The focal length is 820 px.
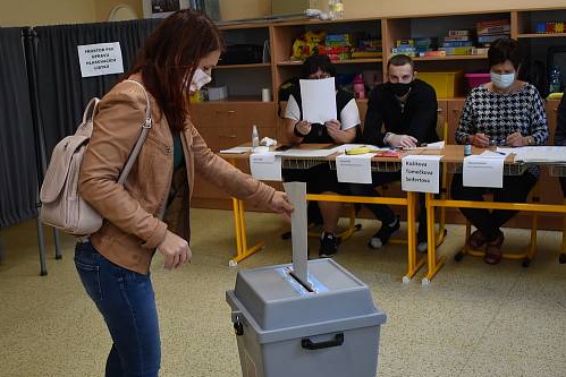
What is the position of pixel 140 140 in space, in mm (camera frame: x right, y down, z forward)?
(-379, -126, 2167)

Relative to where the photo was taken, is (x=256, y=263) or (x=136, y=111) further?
(x=256, y=263)

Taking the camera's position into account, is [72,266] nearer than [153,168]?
No

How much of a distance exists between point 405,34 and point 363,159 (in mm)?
1846

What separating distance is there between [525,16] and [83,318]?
3.43 m

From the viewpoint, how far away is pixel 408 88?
4.91m

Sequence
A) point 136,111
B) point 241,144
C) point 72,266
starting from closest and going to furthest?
1. point 136,111
2. point 72,266
3. point 241,144

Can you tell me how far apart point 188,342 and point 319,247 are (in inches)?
63.3

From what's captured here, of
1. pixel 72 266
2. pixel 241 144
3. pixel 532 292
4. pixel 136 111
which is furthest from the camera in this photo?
pixel 241 144

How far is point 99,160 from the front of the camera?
83.2 inches

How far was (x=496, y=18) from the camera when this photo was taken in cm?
557

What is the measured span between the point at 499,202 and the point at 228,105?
2271 mm

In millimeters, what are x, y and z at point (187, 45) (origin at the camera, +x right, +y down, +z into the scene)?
(-255, -382, 2198)

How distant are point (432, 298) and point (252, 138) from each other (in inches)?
72.8

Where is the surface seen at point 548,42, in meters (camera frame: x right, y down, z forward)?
(1.74, -0.96, 5.52)

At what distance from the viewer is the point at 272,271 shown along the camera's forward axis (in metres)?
2.60

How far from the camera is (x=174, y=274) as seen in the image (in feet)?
15.4

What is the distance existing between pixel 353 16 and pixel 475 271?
7.64 feet

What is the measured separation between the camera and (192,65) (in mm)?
2221

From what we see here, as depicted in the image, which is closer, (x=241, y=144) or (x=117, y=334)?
(x=117, y=334)

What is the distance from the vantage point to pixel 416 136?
4.85m

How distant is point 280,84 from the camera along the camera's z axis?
6059 millimetres

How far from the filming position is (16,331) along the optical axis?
397 centimetres
